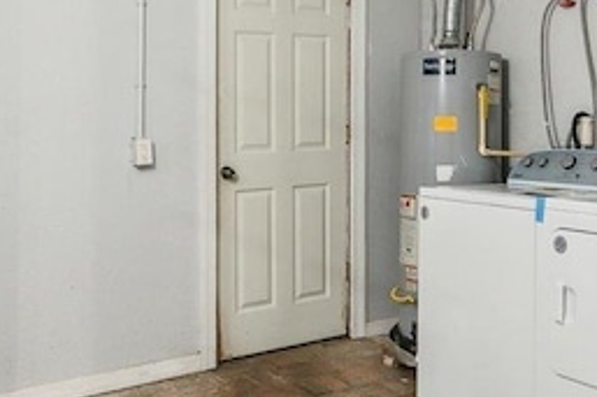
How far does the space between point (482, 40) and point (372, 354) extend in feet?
5.73

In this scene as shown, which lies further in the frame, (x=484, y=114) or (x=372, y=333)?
(x=372, y=333)

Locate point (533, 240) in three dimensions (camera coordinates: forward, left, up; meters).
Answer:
(2.69, -0.84, -0.15)

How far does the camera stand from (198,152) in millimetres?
3717

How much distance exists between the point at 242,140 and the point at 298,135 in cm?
32

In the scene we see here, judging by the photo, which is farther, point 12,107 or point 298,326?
point 298,326

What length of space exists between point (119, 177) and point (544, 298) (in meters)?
1.94

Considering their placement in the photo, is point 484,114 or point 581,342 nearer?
point 581,342

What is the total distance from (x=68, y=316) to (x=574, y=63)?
8.34 feet

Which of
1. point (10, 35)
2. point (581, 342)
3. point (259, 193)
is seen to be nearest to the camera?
point (581, 342)

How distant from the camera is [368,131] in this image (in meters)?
4.16

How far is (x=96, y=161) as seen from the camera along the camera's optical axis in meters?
3.49

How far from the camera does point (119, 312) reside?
3623 millimetres

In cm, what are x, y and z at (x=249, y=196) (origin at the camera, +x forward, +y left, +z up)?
(394, 24, 3)

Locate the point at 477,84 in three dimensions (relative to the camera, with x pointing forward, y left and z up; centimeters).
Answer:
(357, -87, 55)

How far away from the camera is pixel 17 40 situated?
10.7 ft

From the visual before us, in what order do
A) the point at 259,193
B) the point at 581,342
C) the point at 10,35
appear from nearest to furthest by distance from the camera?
1. the point at 581,342
2. the point at 10,35
3. the point at 259,193

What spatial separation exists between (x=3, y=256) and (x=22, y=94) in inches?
26.5

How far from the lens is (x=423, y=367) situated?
332 cm

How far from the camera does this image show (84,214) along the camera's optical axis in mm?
3489

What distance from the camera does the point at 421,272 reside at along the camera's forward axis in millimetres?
3300

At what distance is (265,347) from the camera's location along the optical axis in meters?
4.06

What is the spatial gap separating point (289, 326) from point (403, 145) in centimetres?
113
